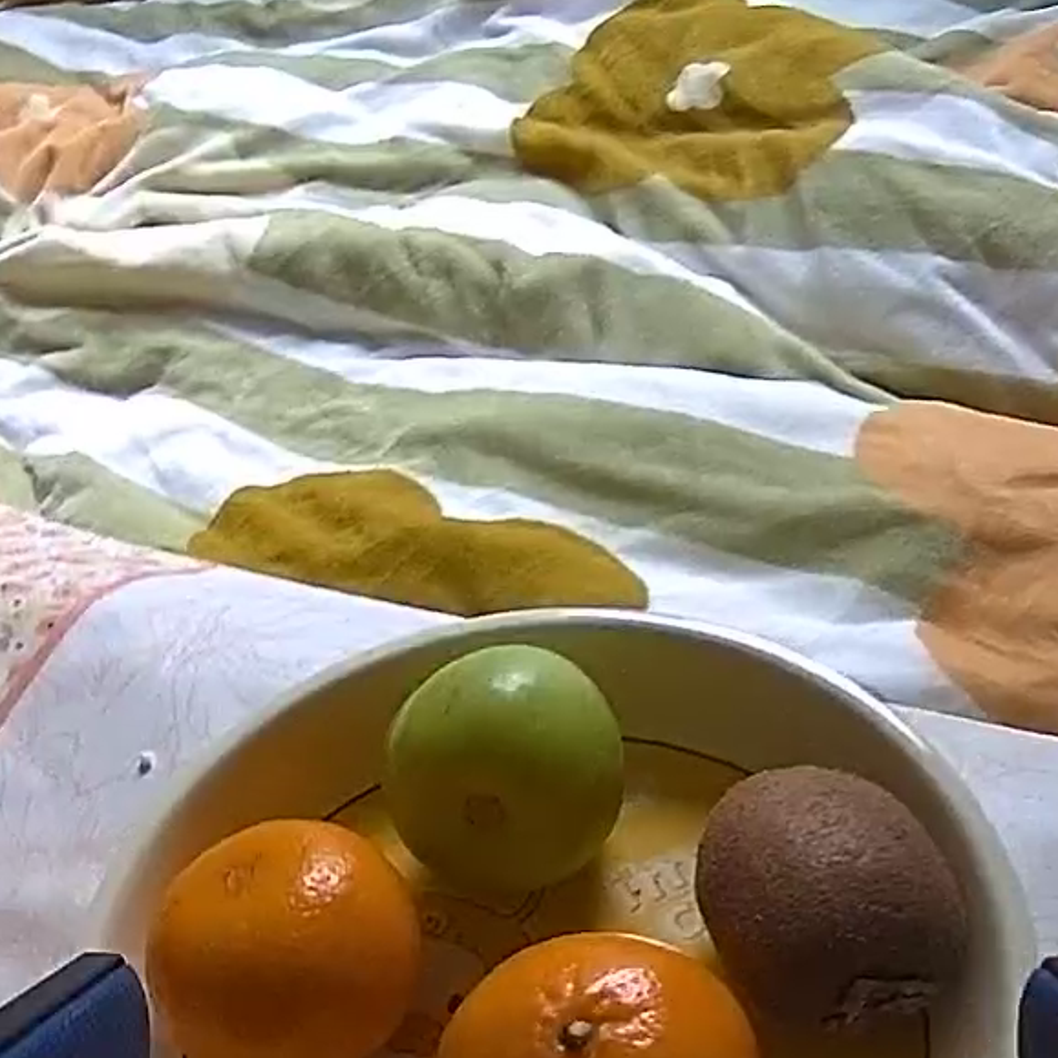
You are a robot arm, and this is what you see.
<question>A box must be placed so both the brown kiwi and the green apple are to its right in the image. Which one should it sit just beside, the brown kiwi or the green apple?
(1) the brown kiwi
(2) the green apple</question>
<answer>(2) the green apple</answer>
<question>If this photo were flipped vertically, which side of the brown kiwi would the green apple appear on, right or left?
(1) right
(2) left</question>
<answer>(2) left</answer>
